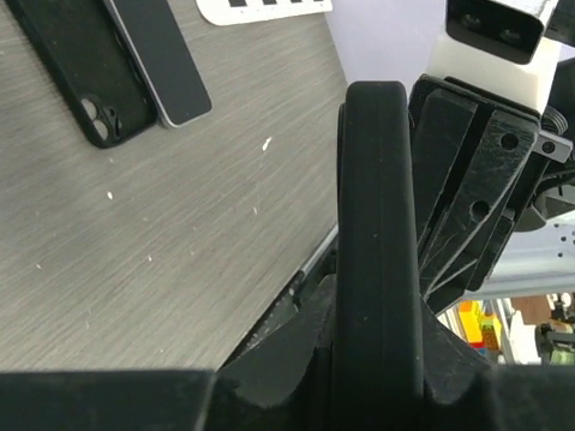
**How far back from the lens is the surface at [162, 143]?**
Approx. 49.5 centimetres

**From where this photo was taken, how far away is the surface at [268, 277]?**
Approx. 59.7 centimetres

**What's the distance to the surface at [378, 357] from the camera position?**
Approx. 7.6 centimetres

